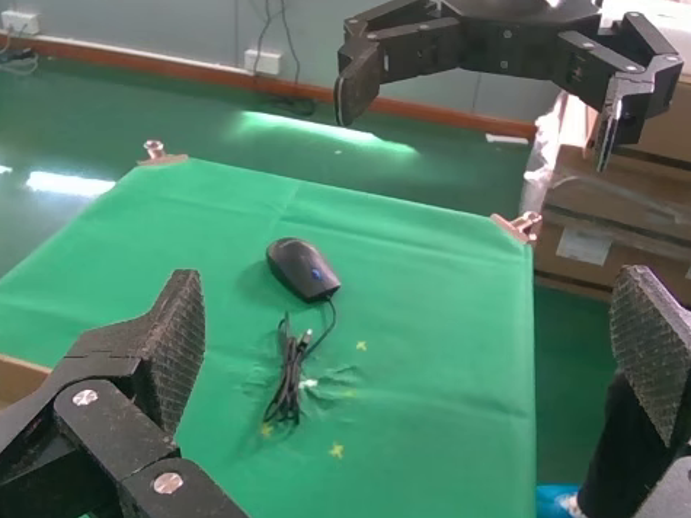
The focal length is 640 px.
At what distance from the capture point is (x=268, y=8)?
284.4 cm

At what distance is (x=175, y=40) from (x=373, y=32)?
299.4 cm

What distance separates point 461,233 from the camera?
0.86 metres

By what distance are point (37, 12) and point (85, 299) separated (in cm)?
300.5

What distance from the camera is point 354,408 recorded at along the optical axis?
59.7 cm

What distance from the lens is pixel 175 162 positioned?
980 mm

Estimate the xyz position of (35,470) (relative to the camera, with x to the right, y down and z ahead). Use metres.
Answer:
(-0.047, 0.032, 0.097)

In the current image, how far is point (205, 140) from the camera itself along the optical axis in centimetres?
260.2

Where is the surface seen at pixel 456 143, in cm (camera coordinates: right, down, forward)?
(48.6, -50.6, 275.0)

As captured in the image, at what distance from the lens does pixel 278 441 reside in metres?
0.56

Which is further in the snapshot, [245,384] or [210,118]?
[210,118]

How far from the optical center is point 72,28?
314.1 cm

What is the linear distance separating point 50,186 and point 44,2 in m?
1.40

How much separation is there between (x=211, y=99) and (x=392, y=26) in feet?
9.19

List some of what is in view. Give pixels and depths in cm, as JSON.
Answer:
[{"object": "mouse", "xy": [303, 269], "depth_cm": 74.1}]

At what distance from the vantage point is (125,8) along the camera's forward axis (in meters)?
3.01

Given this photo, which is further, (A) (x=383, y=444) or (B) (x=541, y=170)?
(B) (x=541, y=170)

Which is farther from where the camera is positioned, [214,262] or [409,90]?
[409,90]
